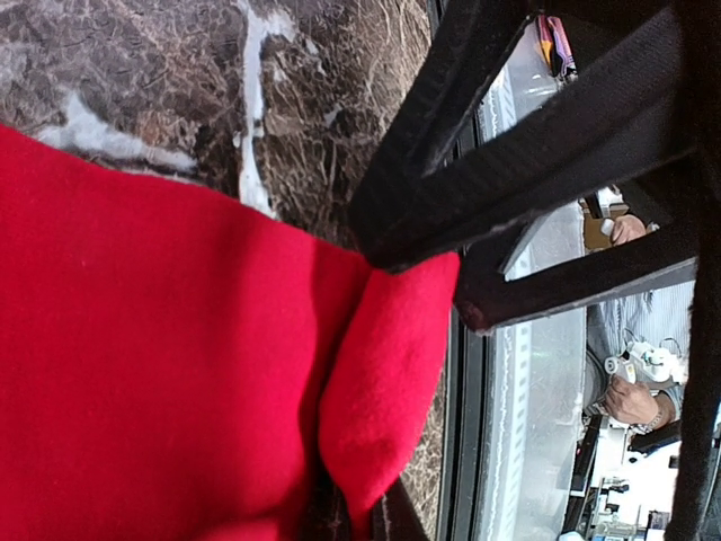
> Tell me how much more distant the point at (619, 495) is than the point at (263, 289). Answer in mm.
1896 mm.
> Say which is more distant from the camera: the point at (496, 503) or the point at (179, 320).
The point at (496, 503).
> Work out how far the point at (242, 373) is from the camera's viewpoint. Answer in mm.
70 mm.
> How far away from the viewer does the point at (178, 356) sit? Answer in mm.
61 mm.
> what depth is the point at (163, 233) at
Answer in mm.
60 mm.
